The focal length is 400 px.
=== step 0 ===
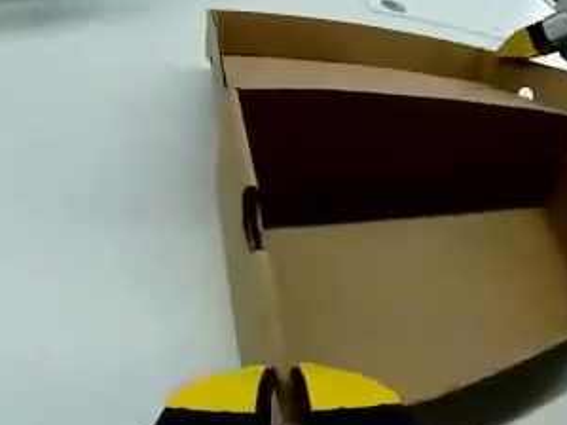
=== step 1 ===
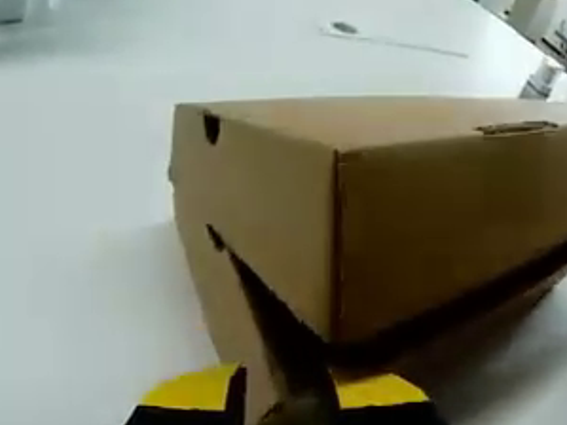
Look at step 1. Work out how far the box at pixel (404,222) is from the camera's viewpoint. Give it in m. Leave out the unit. 0.086
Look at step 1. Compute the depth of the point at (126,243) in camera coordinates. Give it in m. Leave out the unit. 0.246
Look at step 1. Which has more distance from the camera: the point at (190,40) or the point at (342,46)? point at (342,46)
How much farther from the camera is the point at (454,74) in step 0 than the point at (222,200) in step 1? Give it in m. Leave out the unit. 0.239
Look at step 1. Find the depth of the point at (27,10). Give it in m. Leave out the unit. 0.402
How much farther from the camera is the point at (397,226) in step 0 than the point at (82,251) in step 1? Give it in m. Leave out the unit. 0.036
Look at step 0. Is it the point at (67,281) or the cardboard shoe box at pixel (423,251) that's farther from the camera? cardboard shoe box at pixel (423,251)
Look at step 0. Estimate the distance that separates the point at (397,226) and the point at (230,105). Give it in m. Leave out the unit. 0.148
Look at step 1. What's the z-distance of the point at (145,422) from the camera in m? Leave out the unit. 0.078
